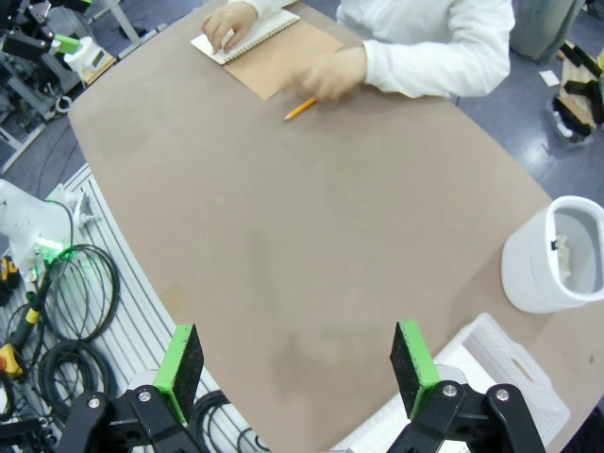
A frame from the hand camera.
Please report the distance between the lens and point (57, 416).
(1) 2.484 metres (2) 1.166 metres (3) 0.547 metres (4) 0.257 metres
3

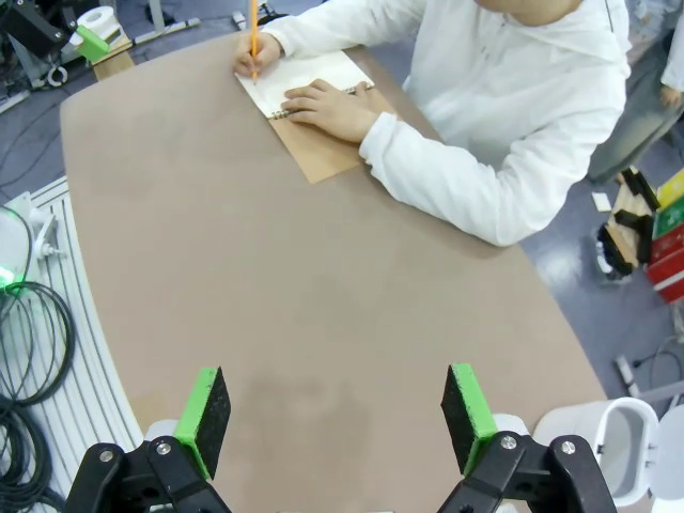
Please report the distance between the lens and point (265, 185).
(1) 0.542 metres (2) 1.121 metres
1

